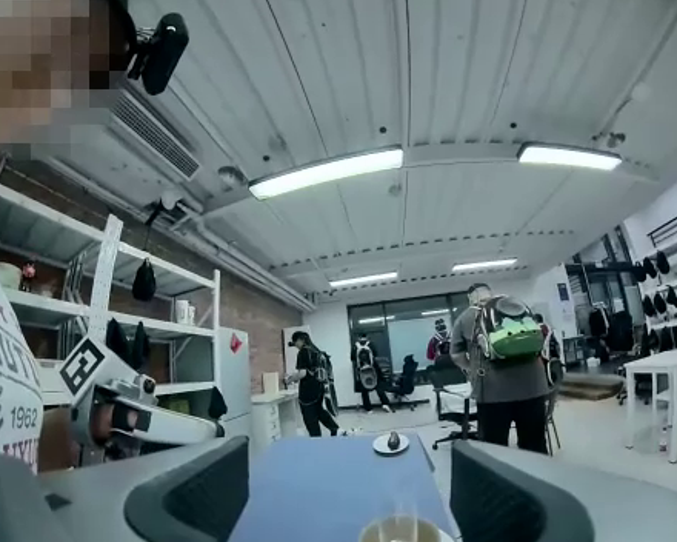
camera range to the spot at pixel <530, 202>: 2.64 metres
real distance the spot at pixel <530, 202> to the spot at pixel <419, 384>: 3.86 metres
more distant of the spot at pixel <520, 197> / the spot at pixel <291, 301>: The spot at pixel <291, 301>
straight-line distance the spot at pixel <339, 239> to the spot at pixel <520, 197>: 2.55 metres
the spot at pixel <422, 475> z-depth: 0.42 metres
the spot at pixel <422, 359> z distance from camera: 4.52 metres
the spot at pixel <419, 384> depth from viewpoint: 4.31 metres
